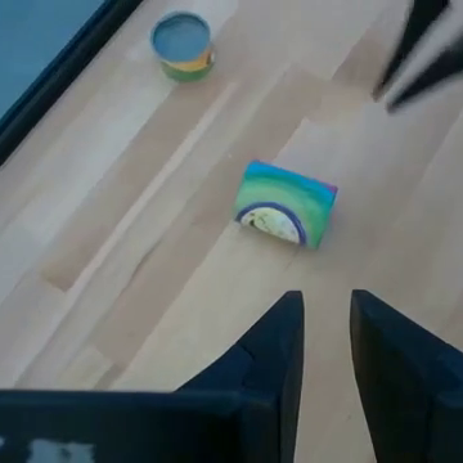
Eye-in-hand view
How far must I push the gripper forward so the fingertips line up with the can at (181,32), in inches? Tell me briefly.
15.7 inches in the pointing direction.

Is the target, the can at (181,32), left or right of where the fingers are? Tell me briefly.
Confirmed: left.

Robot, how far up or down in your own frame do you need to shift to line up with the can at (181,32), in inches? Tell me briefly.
Go 4.3 inches up.

